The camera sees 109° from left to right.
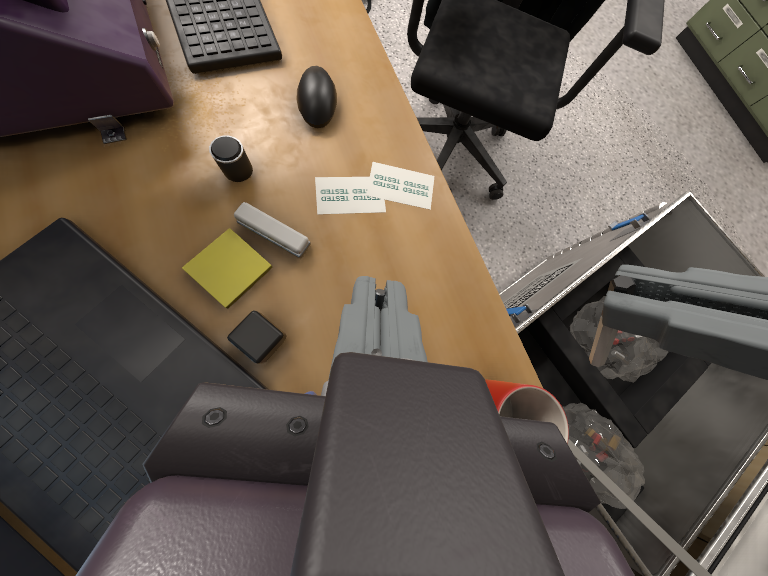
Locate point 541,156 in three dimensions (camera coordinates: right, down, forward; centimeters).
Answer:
(80.9, -67.6, 142.8)

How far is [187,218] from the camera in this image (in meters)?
0.371

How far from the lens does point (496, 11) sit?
2.983ft

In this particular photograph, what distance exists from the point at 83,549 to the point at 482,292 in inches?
20.34

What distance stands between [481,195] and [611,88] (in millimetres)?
1169

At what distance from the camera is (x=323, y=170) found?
0.416 metres

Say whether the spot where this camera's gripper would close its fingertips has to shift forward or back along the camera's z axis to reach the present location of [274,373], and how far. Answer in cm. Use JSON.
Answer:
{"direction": "forward", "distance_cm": 18.4}

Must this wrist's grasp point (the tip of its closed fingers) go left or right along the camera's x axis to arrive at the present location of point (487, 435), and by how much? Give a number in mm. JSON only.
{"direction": "right", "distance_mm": 21}

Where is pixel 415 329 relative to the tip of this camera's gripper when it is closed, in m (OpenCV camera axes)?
(0.017, 0.011, -0.041)

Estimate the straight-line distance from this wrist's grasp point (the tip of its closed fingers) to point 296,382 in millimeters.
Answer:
239

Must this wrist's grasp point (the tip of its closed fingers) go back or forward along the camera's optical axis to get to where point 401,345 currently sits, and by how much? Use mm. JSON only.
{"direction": "back", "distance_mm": 52}

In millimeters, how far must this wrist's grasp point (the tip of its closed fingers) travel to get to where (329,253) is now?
247

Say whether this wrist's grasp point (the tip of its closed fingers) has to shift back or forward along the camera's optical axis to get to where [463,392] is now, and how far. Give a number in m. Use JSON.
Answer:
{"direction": "back", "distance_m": 0.107}

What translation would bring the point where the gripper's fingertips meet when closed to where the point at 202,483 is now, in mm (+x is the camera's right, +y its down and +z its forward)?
(-29, 29, -107)

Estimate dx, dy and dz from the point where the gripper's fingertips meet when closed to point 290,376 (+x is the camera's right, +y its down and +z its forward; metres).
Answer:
(-0.111, 0.103, 0.185)

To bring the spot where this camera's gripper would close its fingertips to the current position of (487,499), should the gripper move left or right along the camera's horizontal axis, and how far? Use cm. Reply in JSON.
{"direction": "right", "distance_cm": 1.8}

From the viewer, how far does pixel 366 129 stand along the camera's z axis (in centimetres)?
44.4

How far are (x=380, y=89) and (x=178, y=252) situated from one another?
1.319 feet

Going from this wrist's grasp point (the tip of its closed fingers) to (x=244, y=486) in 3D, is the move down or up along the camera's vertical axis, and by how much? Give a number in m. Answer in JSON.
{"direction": "down", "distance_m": 0.030}

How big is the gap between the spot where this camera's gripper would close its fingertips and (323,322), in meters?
0.223
